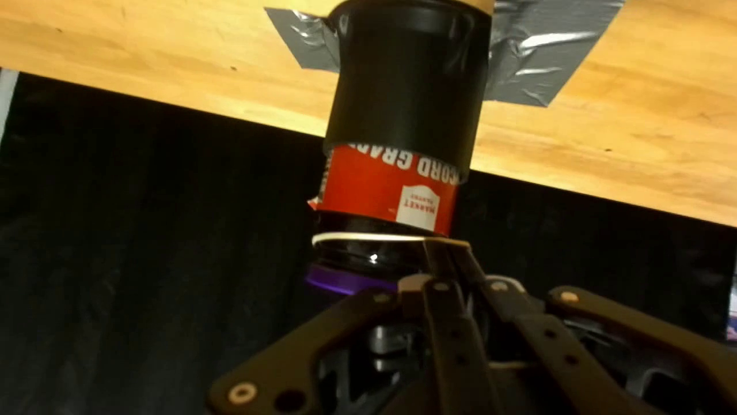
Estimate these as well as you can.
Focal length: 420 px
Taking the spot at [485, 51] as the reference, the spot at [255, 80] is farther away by 5 inches.
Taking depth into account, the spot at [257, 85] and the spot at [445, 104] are 8 inches apart.
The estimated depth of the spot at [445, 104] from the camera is 8 inches.
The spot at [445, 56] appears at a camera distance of 8 inches.
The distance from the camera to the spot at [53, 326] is 29 inches.
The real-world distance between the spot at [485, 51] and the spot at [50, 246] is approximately 33 inches.
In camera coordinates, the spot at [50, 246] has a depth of 29 inches.
